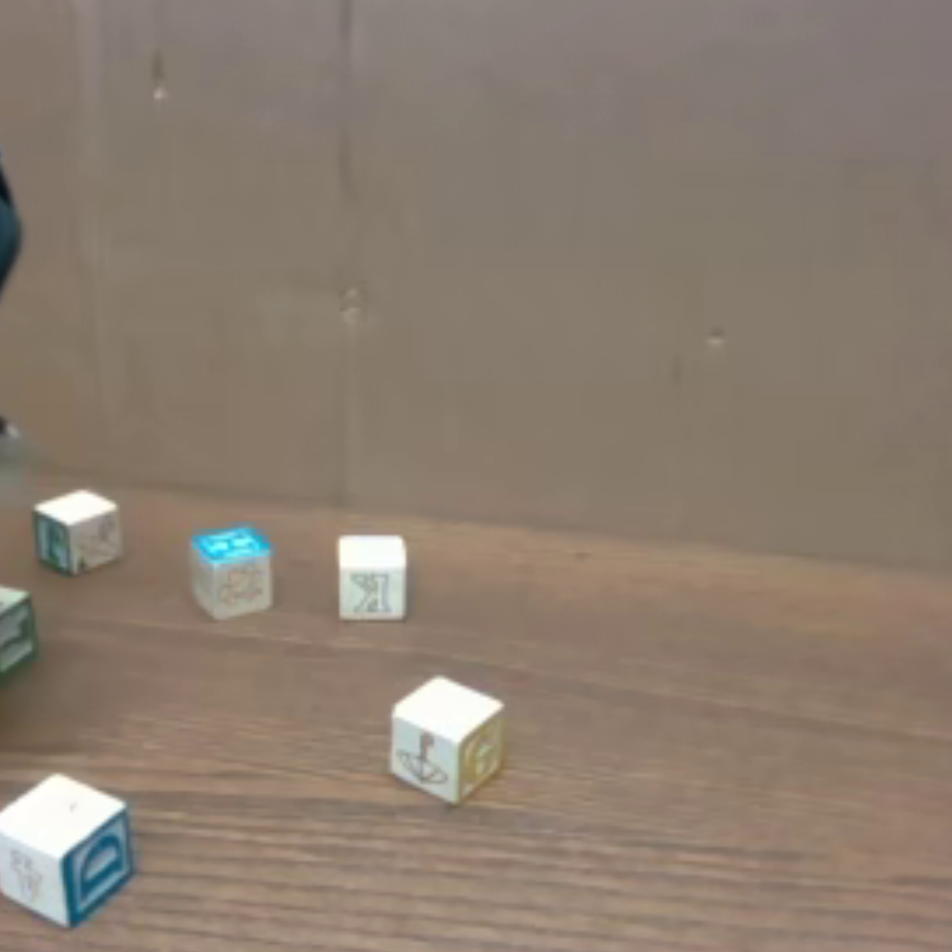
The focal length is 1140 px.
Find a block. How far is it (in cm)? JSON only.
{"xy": [61, 845], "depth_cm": 33.9}
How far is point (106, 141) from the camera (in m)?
0.602
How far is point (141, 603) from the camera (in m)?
0.539
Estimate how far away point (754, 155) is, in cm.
53.9
